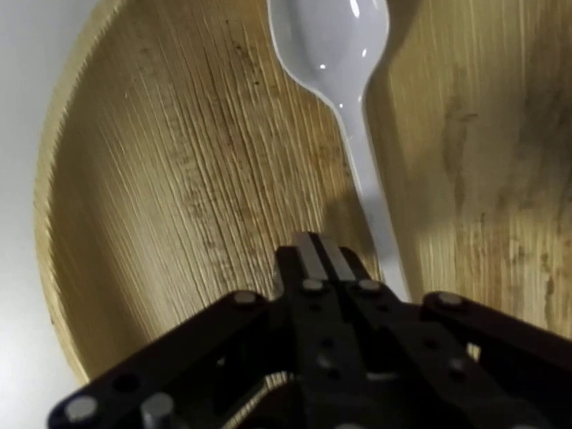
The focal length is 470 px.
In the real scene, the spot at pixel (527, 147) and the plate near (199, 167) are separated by 11.5 centimetres, point to point.
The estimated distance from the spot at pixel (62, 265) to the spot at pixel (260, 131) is 9.2 centimetres.
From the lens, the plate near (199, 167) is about 18.2 centimetres away.
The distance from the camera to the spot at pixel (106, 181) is 18.0 centimetres.
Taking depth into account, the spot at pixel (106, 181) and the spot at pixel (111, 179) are 0.2 centimetres apart.
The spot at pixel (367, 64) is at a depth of 16.7 centimetres.
